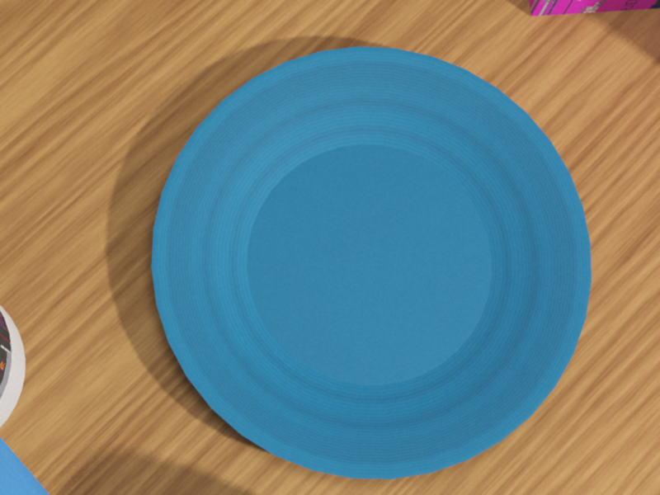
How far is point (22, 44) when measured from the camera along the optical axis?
673 mm

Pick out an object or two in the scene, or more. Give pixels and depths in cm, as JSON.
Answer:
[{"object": "plate", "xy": [371, 262], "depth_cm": 65.7}]

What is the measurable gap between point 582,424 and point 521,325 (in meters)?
0.06

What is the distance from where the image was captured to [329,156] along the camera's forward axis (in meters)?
0.67

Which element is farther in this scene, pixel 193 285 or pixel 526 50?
pixel 526 50

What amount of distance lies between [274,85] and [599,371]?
22.1cm

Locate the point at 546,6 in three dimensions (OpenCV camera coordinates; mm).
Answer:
(115, -128, 684)

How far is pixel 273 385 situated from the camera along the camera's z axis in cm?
63.3

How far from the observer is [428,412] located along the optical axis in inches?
25.00

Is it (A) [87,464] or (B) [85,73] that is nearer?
(A) [87,464]

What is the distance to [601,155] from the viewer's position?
0.68 m

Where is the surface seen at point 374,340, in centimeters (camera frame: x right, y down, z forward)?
(2.3, 4.7, 64.8)

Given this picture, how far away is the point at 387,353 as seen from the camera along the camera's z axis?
64.7cm

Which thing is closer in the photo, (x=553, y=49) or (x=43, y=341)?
(x=43, y=341)

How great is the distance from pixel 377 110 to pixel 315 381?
14.5 cm

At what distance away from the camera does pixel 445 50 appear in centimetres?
68.9

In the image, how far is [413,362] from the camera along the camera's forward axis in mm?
647

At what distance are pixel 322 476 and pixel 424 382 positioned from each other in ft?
0.23
